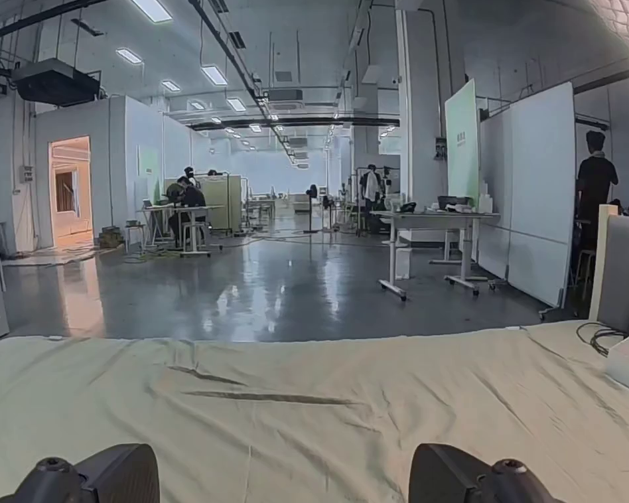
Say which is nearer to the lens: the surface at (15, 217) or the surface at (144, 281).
The surface at (144, 281)
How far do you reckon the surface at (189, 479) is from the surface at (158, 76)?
8.38 m
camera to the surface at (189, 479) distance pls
0.44 m
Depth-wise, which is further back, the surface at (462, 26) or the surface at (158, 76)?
The surface at (158, 76)
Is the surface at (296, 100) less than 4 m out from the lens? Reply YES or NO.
NO
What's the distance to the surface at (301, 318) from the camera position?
2.80 m
